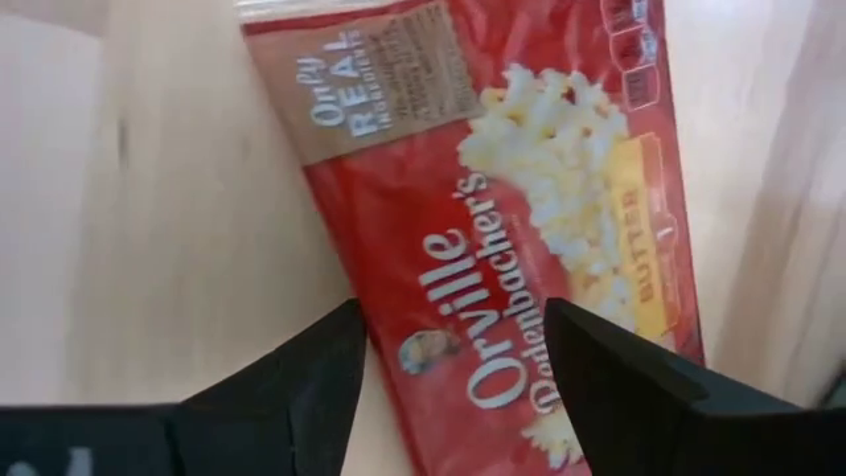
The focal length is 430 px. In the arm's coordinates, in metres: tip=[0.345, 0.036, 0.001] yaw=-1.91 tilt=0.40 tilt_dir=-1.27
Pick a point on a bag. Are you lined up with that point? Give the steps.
Bag: at (530, 198)
Spot straight below the gripper: (459, 311)
Gap right in the image ≈ 0.019 m
Gap up in the image ≈ 0.028 m
Image right, in the arm's axes = (cos(yaw), sin(yaw)) = (cos(-1.91), sin(-1.91)) = (-0.333, -0.943)
Image up, in the arm's axes = (-sin(yaw), cos(yaw)) = (0.943, -0.333)
Move = gap right × image right + gap up × image up = 0.019 × (-0.333, -0.943) + 0.028 × (0.943, -0.333) = (0.020, -0.027) m
Target = tip + move = (0.345, 0.036) + (0.020, -0.027) = (0.365, 0.009) m
Distance to move = √(0.020² + (-0.027)²) = 0.034 m
Lined up (within 0.02 m)? 0.034 ≥ 0.02, so no
